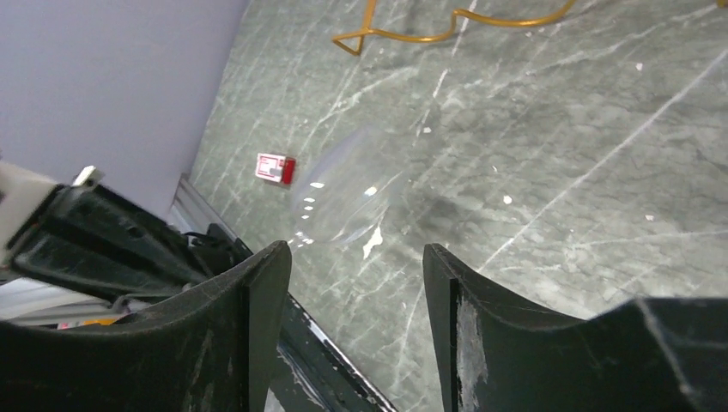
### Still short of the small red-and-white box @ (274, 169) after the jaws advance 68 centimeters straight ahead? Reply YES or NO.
NO.

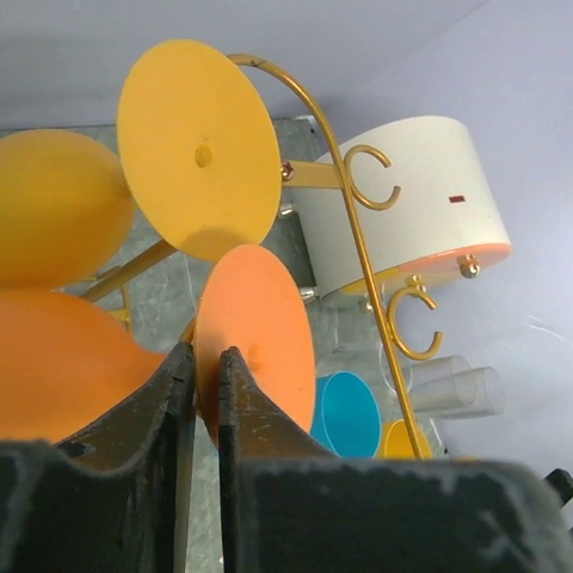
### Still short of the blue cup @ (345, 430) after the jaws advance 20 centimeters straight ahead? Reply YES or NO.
NO.

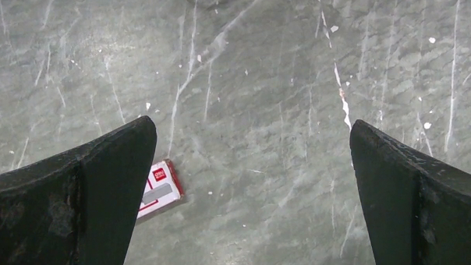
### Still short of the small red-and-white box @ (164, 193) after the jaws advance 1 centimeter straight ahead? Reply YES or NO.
YES.

